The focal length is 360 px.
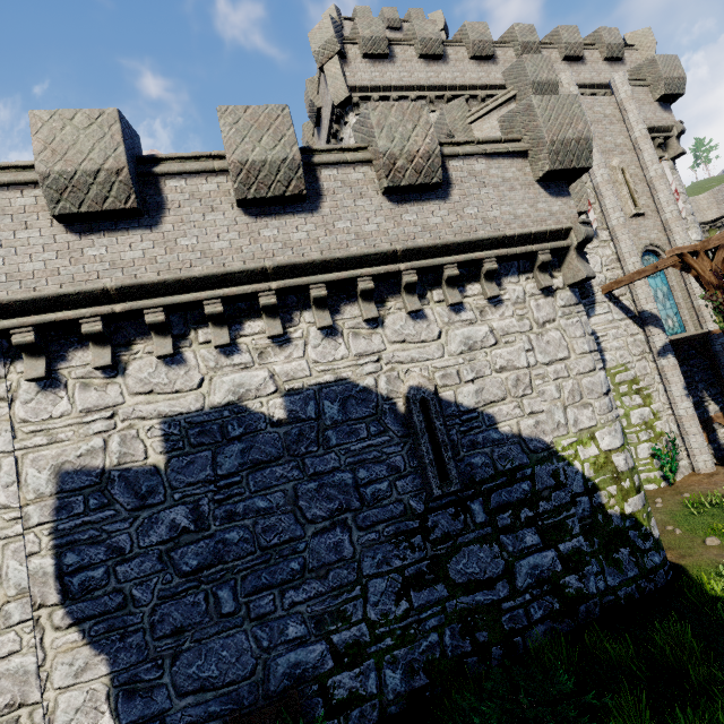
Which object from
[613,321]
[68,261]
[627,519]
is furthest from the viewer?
[613,321]

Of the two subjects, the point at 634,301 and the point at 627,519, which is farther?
the point at 634,301

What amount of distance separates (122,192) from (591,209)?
53.2 feet

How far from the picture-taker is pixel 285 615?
6.39 meters

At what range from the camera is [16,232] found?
6.12 meters

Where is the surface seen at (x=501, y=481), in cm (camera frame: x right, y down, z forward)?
(298, 255, 772)

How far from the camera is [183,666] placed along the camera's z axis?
19.5ft

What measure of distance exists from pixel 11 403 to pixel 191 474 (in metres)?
3.16

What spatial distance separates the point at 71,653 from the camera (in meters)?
5.67

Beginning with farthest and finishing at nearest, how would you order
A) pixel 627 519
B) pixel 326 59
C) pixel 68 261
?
pixel 326 59, pixel 627 519, pixel 68 261

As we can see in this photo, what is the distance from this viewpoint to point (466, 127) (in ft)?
52.9

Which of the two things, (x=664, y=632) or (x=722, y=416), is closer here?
(x=664, y=632)

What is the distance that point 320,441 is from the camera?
7066 mm

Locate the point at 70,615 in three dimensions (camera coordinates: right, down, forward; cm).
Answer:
(-462, 403, 575)

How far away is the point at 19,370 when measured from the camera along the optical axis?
20.4 feet

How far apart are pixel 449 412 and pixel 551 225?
5.20m

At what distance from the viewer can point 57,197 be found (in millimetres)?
6020

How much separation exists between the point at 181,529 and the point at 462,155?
9.68m

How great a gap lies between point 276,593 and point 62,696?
3353 mm

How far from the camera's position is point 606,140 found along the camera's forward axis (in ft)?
52.3

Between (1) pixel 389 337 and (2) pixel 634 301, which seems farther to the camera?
(2) pixel 634 301

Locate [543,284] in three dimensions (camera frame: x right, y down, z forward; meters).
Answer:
(4.33, -1.85, 8.63)

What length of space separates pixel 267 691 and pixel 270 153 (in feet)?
31.3
